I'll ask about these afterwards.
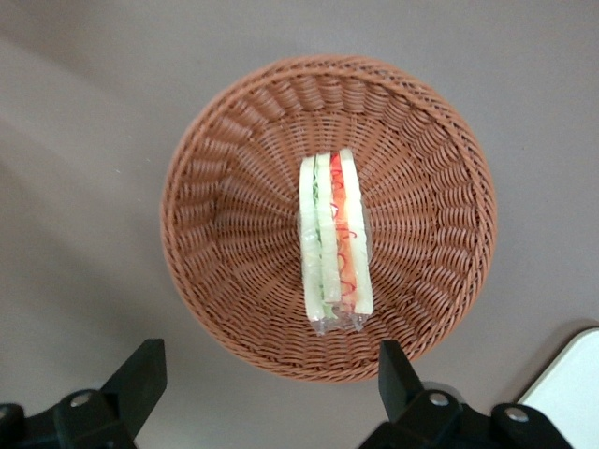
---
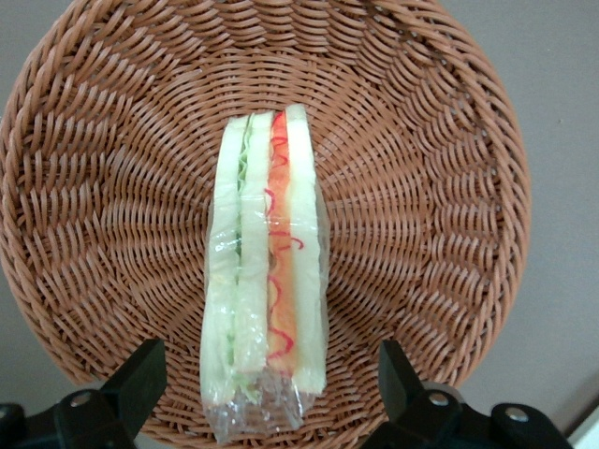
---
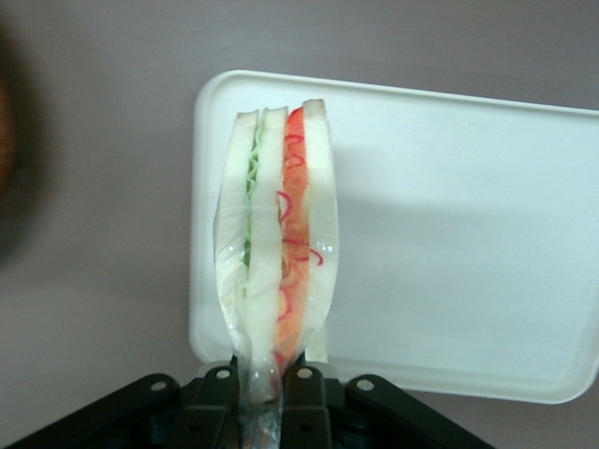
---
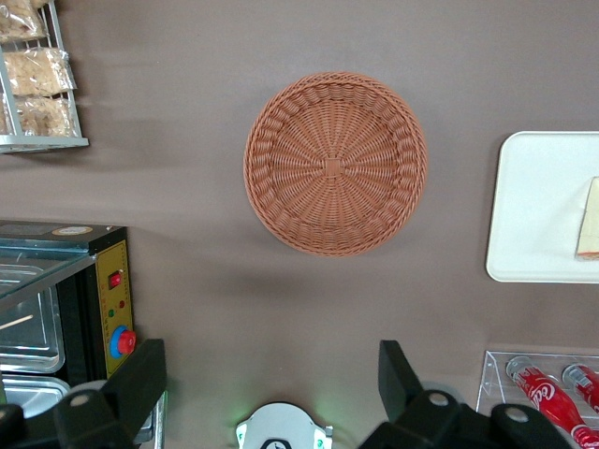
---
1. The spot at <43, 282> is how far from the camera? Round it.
Around 47 centimetres.
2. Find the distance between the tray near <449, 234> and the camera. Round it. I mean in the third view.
Around 31 centimetres.
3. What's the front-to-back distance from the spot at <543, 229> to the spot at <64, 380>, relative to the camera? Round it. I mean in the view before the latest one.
Around 6 centimetres.
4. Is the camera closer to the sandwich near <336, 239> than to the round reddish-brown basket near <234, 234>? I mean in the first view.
Yes.
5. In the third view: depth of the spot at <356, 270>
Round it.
Around 33 centimetres.
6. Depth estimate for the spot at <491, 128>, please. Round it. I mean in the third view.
Around 29 centimetres.
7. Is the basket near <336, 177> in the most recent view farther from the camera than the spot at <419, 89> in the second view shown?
Yes.
